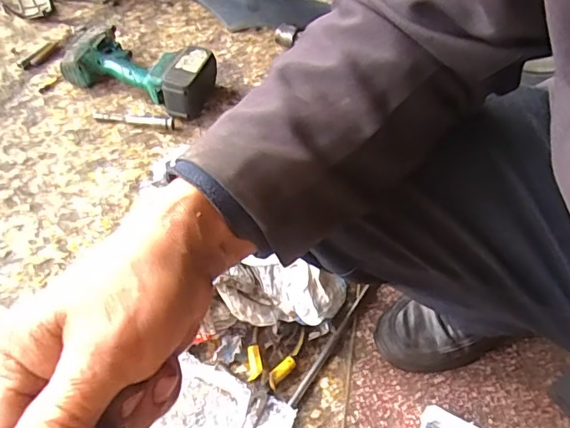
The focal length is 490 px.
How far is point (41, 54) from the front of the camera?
2.852 feet

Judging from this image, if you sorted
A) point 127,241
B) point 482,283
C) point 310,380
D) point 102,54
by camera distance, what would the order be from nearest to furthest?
point 482,283, point 310,380, point 127,241, point 102,54

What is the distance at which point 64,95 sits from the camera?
81.6 centimetres

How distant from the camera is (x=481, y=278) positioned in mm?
369

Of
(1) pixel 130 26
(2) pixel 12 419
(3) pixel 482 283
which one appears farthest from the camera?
(1) pixel 130 26

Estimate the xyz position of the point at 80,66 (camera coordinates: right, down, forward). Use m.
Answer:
(-0.339, -0.245, 0.786)

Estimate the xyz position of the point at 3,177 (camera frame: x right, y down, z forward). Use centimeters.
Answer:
(-42.0, -5.5, 70.7)

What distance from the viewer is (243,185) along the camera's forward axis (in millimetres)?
232

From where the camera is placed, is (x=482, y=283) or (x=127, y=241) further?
(x=127, y=241)

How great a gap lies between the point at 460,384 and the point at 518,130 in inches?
13.92

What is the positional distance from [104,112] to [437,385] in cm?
64.9

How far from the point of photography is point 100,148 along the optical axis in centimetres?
75.7

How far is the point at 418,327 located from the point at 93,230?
448 millimetres

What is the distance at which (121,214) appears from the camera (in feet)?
2.27

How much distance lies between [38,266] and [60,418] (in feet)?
1.71

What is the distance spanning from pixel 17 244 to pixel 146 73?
0.34 metres

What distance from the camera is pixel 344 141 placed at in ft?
0.84

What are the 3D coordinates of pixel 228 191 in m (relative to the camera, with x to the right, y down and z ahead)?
(-0.027, -0.011, 0.229)

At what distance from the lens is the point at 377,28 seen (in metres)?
0.27

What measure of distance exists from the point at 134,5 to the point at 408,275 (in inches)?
34.80

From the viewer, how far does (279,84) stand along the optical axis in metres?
0.26

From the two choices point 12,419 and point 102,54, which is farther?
point 102,54

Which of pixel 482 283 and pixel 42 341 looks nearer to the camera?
pixel 42 341
